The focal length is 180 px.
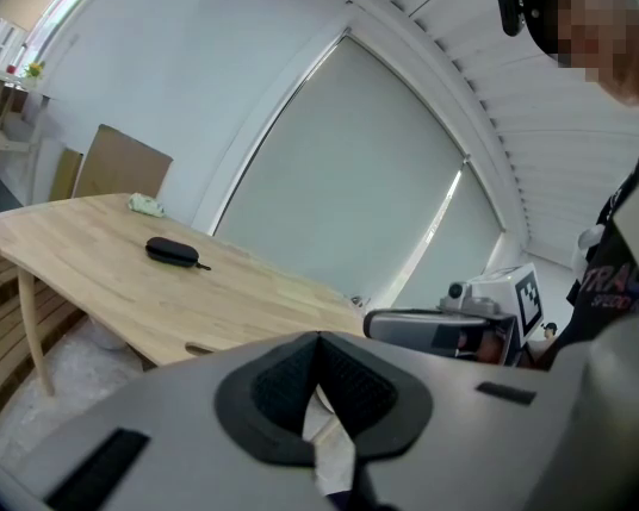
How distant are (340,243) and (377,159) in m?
0.704

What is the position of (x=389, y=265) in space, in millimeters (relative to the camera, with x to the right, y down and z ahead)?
(628, 90, 1562)

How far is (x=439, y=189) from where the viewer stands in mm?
1465

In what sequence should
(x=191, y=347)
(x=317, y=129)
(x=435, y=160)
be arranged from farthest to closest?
(x=435, y=160)
(x=317, y=129)
(x=191, y=347)

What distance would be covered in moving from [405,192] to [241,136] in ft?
4.210

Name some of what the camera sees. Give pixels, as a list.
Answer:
- glasses case (171,253)

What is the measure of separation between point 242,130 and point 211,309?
0.872 metres

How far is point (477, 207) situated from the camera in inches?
67.75

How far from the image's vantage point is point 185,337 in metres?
0.282

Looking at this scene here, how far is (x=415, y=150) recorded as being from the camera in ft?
4.152

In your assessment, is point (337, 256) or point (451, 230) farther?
point (451, 230)

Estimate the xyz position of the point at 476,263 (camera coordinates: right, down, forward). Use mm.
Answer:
(2176, 149, 2052)

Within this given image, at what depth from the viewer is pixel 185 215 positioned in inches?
32.53

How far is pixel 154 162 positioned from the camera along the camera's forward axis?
26.29 inches

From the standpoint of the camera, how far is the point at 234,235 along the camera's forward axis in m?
1.106

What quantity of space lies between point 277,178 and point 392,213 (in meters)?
0.950

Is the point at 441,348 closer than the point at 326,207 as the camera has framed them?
Yes

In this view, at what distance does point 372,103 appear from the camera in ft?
3.420
